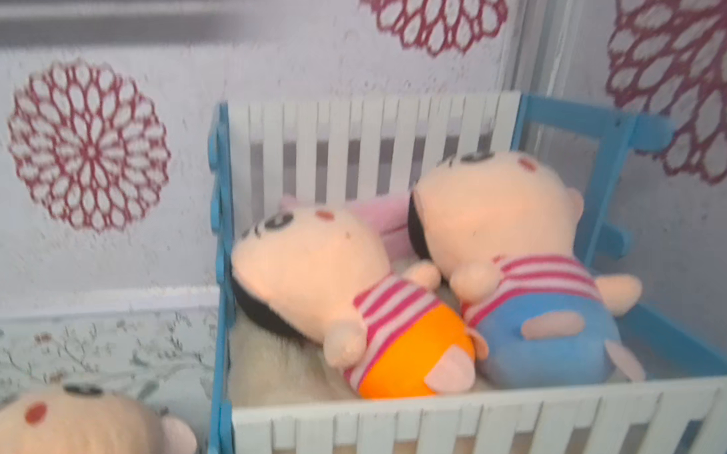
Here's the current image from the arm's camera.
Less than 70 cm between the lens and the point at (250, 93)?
yes
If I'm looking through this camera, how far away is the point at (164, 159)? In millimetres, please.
It's roughly 477 mm from the lens.
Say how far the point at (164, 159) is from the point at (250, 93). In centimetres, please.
Roughly 11.6 cm in a straight line.
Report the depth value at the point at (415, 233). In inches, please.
Somewhere near 14.6 in.
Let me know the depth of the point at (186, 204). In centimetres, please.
Looks like 49.8 cm.
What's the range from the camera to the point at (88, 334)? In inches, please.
16.4 in or so.
